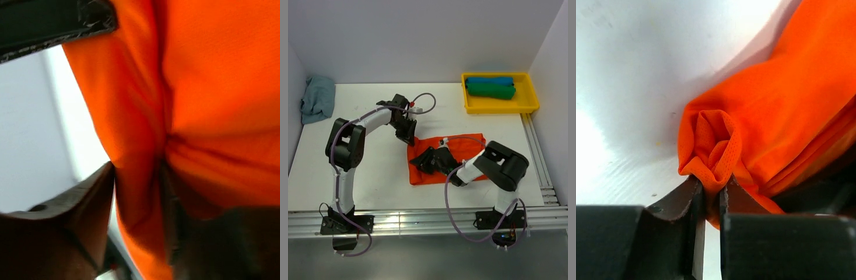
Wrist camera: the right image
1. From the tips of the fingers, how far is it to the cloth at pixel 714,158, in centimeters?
2 centimeters
